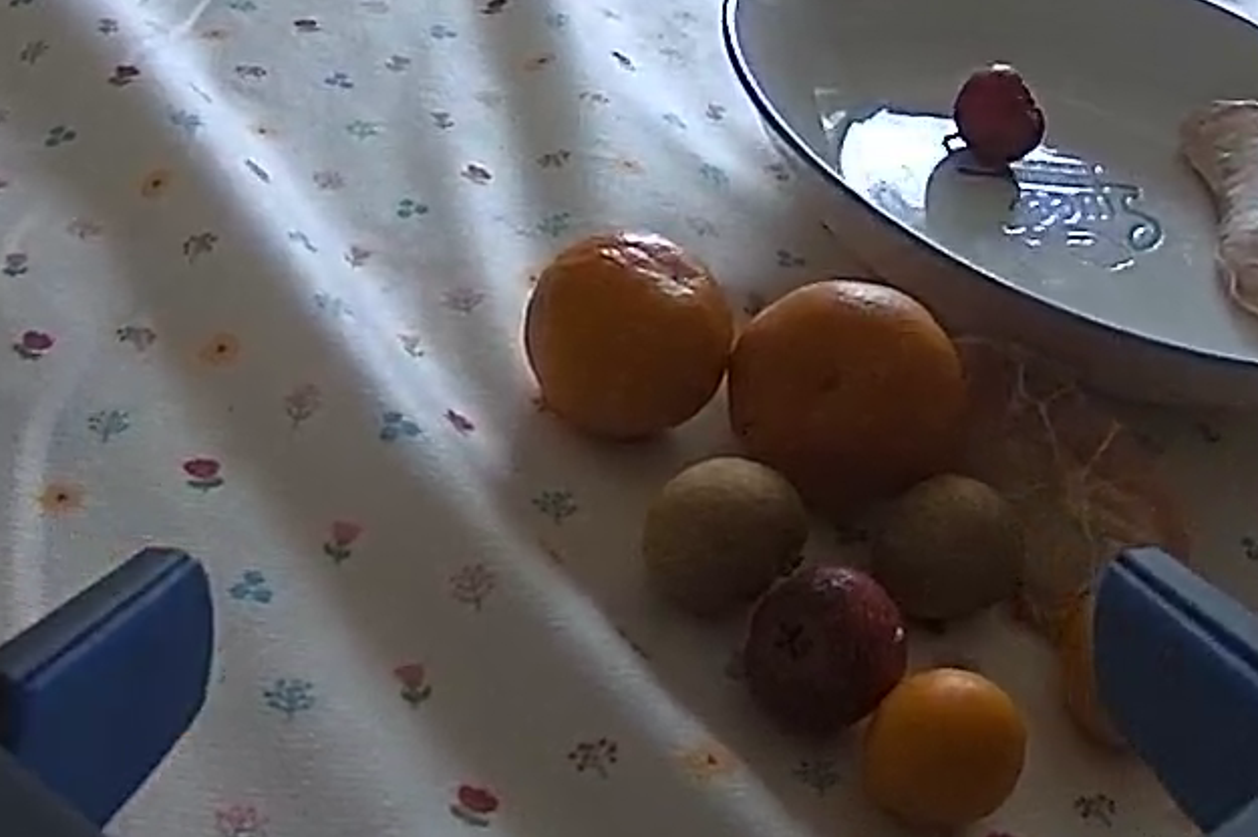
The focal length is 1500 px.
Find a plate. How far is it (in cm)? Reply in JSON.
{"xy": [1083, 254], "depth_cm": 36.8}
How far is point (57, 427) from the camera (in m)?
0.26
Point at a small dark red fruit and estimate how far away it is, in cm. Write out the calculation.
Position in the image: (828, 644)
Endpoints: (762, 708), (882, 588)
Span in pixels = √((882 − 762)² + (708 − 588)²) = 170 px
Real span ≈ 2.7 cm
Depth = focal length × real span / span in pixels = 1500 × 2.7 / 170 = 23.8 cm
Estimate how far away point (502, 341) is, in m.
0.30
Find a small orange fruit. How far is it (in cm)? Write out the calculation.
Position in the image: (626, 335)
Endpoints: (524, 337), (733, 337)
Span in pixels = 733 − 524 = 209 px
Real span ≈ 3.9 cm
Depth = focal length × real span / span in pixels = 1500 × 3.9 / 209 = 28.0 cm
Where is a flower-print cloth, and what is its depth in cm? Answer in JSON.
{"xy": [11, 172], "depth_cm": 31.5}
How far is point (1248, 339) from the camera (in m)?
0.35
